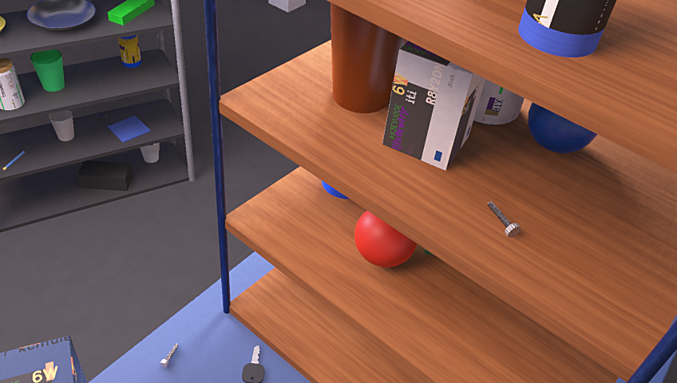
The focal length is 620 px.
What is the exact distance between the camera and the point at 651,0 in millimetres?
436

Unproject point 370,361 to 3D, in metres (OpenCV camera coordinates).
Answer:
(0.038, 0.204, 0.749)

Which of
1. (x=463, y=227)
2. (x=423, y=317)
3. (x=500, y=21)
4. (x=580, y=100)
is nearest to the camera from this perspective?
(x=580, y=100)

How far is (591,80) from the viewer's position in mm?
351

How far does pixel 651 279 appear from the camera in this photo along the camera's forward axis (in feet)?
1.507

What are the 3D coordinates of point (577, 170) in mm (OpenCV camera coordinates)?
(209, -18, 544)

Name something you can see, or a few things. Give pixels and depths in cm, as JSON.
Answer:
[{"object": "bolt", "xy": [510, 227], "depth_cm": 47.1}, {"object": "box", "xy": [430, 106], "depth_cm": 49.6}, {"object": "key", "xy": [253, 369], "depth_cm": 73.8}]

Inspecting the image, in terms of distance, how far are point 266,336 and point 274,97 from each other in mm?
321

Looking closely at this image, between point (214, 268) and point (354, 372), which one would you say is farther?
point (214, 268)

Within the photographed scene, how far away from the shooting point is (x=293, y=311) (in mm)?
791

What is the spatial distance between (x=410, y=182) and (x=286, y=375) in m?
0.342

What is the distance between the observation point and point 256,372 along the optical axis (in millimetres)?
736

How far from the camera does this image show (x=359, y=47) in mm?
522

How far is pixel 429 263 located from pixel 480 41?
0.333 metres

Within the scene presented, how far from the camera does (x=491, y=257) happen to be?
0.461 metres

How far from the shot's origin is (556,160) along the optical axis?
55.1 cm

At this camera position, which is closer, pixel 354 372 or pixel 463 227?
pixel 463 227

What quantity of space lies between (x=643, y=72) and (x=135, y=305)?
5.696 feet
